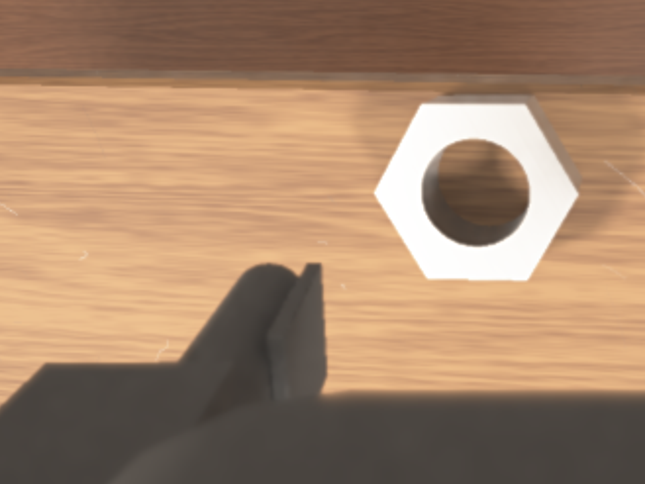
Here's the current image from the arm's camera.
the nut seen at 461,238 z distance from camera: 8.3 inches.
nearer the camera, the spot at 536,69 or the spot at 567,193: The spot at 567,193.
camera distance the spot at 520,12 minus the spot at 251,81: 33.3 inches.
the spot at 314,161 z-depth: 9.1 inches.
lens-to-spot at 508,230 distance: 8.3 inches.
depth reading for the spot at 424,67: 44.5 inches.
